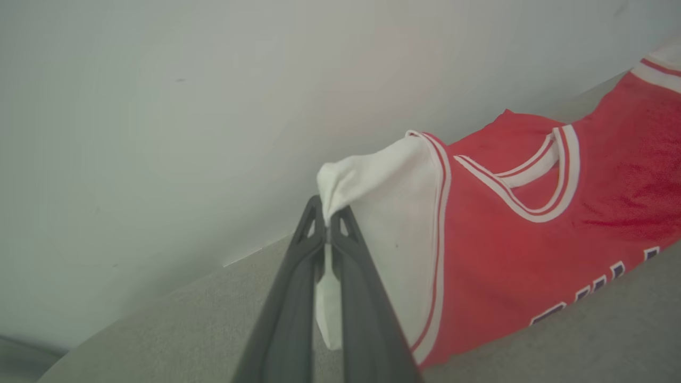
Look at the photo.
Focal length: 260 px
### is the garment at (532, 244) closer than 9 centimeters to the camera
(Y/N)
N

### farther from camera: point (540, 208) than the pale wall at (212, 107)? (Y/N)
N

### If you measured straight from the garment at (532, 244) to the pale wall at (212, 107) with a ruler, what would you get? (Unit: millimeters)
around 405 millimeters

